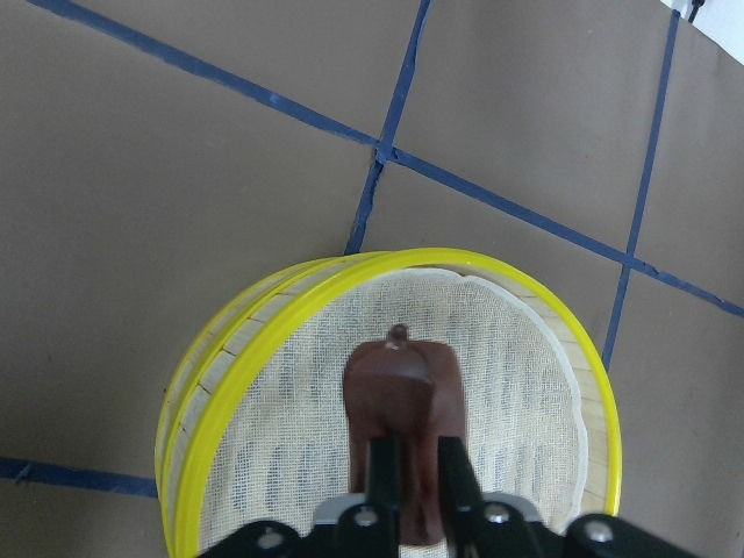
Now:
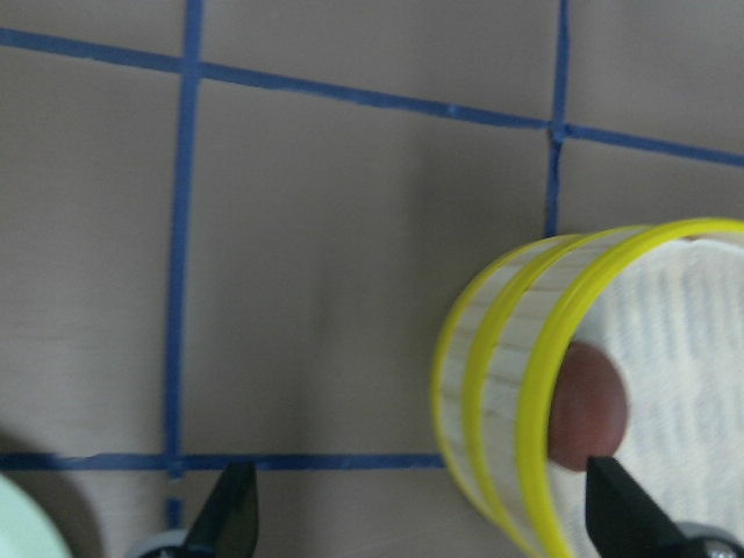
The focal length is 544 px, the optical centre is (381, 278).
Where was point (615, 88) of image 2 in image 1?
[450, 127]
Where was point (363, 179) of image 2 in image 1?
[152, 143]
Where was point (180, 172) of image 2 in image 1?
out of view
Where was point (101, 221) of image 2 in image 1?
out of view
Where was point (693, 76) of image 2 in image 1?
[527, 137]
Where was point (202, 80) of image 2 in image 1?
out of view
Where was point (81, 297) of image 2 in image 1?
out of view
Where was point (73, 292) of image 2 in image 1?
out of view
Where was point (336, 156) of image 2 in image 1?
[125, 110]
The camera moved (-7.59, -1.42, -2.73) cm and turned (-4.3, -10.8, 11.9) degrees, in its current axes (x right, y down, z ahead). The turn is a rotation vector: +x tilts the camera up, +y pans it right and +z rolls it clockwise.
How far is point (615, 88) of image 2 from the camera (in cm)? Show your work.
Match in image 1: (450, 127)
Lens distortion: small
Corrected for the turn = (450, 127) rotated by (4.3, 10.8, -11.9) degrees = (521, 53)
Disparity in x = 521 - 615 = -94 px
Pixels from centre = 521 - 381 = 140 px
Depth = (focal length * move right - pixels from centre * move ahead) / disparity = (544 * (-7.59) - 140 * (-2.73)) / (-94) = (-4128.96 - (-382.2)) / (-94) = -3746.76 / (-94) = 39.9 cm
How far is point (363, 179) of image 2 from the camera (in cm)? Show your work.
Match in image 1: (152, 143)
Lens distortion: small
Corrected for the turn = (152, 143) rotated by (4.3, 10.8, -11.9) degrees = (236, 147)
Disparity in x = 236 - 363 = -127 px
Pixels from centre = 236 - 381 = -145 px
Depth = (focal length * move right - pixels from centre * move ahead) / disparity = (544 * (-7.59) - (-145) * (-2.73)) / (-127) = (-4128.96 - 395.85) / (-127) = -4524.81 / (-127) = 35.6 cm
